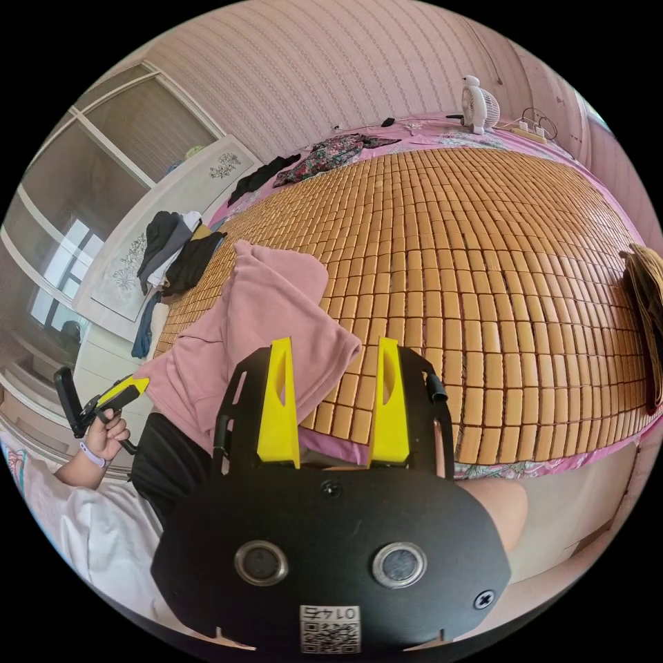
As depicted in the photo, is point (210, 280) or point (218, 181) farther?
point (218, 181)

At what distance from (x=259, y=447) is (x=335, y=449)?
0.26 meters

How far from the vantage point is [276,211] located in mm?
715

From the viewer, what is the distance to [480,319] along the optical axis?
23.2 centimetres

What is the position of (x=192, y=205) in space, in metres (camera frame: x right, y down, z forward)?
(-1.173, -1.109, 1.140)

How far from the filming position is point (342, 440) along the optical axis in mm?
263

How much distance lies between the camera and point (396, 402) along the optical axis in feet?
0.24

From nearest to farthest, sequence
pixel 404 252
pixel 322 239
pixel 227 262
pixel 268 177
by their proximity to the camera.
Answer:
pixel 404 252, pixel 322 239, pixel 227 262, pixel 268 177

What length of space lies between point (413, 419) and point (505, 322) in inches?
10.39

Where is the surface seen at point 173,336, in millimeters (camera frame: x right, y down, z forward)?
(-693, -7, 682)

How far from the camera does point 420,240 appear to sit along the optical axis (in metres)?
0.33

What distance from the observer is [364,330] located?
302 mm

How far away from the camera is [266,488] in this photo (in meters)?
0.04

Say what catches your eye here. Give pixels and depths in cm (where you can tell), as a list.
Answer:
- mat (483, 276): 24.9 cm
- hoodie (255, 311)
- brown folded garment (646, 297)

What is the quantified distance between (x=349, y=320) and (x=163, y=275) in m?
0.96

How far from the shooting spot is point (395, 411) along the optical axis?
7.1cm

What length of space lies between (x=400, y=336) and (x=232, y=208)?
1.66 m

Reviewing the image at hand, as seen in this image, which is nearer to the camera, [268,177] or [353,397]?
[353,397]
